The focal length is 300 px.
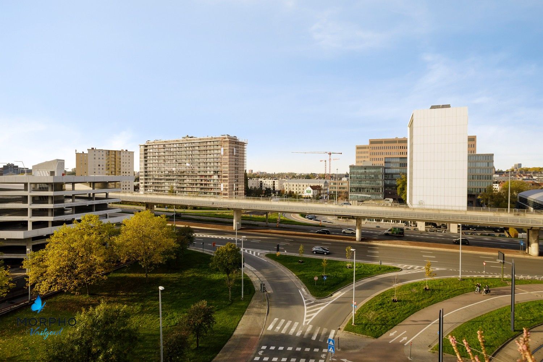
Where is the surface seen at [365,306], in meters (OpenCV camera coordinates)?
(9.42, 12.50, 29.86)

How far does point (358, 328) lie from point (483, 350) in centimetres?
2171

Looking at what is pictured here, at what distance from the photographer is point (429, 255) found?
4794cm

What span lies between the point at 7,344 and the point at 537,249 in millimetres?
66998

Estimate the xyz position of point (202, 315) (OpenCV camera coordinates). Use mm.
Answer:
(-5465, 10574, 23562)

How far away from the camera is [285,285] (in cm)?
3628

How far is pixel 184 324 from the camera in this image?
23.4 meters

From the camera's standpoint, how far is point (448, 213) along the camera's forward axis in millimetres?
49500

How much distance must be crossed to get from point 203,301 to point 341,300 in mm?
15056

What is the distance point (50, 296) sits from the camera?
33375mm

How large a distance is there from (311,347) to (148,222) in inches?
1013

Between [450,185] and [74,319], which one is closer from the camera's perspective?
[74,319]

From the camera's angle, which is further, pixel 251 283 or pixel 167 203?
pixel 167 203

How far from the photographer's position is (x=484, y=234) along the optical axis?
68750 millimetres

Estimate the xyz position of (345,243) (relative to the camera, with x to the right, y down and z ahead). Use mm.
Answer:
(14056, 11730, 56469)

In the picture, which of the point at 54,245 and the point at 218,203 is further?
the point at 218,203

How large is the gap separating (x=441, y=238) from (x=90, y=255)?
208ft

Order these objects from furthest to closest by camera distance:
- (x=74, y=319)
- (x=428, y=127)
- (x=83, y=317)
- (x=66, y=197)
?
(x=428, y=127), (x=66, y=197), (x=74, y=319), (x=83, y=317)

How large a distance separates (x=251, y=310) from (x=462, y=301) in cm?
2176

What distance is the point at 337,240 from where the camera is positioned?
193ft

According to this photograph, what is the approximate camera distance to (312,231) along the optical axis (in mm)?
70000

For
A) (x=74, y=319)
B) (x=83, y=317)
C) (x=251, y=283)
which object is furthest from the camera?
(x=251, y=283)

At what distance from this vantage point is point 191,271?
41.0 metres
